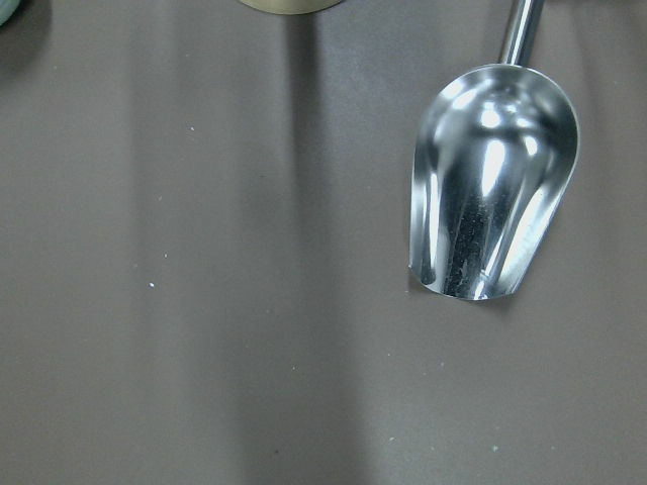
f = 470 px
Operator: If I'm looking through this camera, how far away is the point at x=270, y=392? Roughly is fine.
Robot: Along the camera's viewing axis, the point at x=270, y=392 is 0.33 metres out.
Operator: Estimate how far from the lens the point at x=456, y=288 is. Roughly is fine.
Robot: From the look of it, the point at x=456, y=288 is 0.31 metres from the camera.
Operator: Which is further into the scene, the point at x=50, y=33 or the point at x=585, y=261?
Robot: Between the point at x=50, y=33 and the point at x=585, y=261, the greater distance from the camera belongs to the point at x=50, y=33.
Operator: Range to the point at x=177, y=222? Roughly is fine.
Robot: The distance between the camera and the point at x=177, y=222 comes out to 0.34 metres.
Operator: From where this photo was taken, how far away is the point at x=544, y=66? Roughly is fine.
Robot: The z-distance from the camera to the point at x=544, y=66 is 0.33 metres.
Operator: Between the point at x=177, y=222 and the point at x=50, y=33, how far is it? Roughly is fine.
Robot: Going straight from the point at x=50, y=33 to the point at x=177, y=222 covers 0.19 metres.
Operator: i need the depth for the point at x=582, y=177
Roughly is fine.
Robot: The distance between the camera and the point at x=582, y=177 comes out to 0.32 metres.
